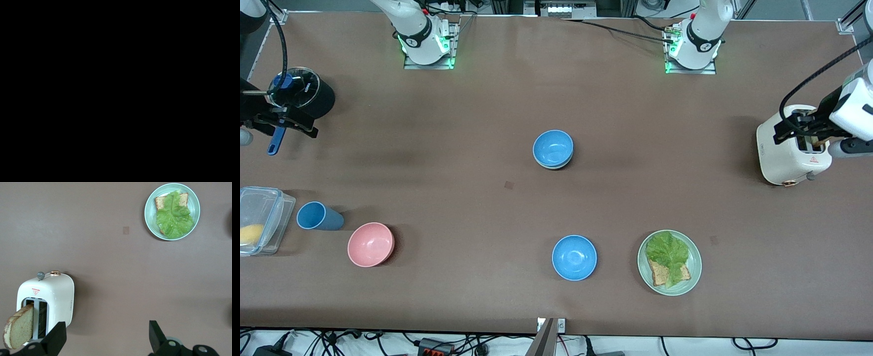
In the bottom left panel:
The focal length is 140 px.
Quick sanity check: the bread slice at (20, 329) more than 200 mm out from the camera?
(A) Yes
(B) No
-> (A) Yes
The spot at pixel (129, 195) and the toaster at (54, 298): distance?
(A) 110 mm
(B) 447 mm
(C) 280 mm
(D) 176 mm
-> (B) 447 mm
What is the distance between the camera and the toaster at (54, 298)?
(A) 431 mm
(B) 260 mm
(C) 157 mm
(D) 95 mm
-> (A) 431 mm
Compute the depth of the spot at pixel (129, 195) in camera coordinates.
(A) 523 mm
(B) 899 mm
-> (A) 523 mm
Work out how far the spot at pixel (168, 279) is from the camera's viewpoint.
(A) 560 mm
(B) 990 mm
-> (A) 560 mm
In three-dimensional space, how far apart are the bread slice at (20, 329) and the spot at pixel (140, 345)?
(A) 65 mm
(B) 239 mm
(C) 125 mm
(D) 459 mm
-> (D) 459 mm
